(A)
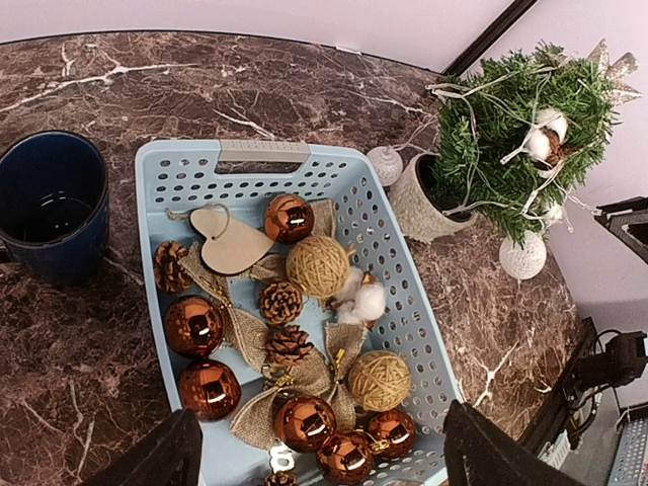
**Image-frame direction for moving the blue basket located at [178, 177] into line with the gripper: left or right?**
right

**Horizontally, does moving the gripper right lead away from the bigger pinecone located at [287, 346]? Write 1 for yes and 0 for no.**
1

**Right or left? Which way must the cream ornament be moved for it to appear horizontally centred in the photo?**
left

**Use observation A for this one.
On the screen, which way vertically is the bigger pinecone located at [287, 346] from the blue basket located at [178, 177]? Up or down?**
down

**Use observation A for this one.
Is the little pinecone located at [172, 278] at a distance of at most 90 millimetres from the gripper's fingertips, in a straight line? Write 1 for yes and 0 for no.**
0

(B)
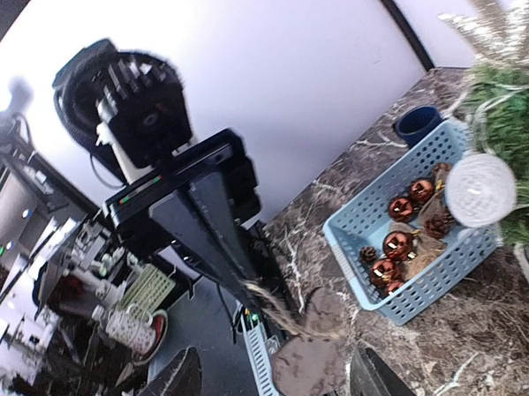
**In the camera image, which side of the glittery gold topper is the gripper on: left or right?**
left

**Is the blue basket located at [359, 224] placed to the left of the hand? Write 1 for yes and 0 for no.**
0

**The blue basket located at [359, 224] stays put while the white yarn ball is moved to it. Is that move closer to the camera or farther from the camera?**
farther

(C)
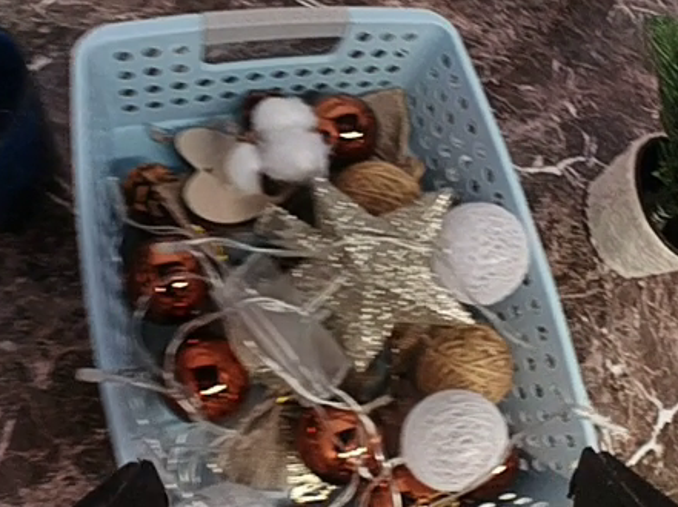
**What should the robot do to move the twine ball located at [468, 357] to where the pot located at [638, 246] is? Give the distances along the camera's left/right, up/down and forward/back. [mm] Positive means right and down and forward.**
140, -49, 76

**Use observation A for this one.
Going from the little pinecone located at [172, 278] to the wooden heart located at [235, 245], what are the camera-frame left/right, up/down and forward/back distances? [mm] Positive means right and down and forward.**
37, -24, 50

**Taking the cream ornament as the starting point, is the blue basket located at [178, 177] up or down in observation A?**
up

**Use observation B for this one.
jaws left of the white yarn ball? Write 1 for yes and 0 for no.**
1

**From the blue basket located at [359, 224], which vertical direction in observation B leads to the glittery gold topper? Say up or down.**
up

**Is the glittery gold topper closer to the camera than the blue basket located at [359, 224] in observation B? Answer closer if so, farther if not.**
closer

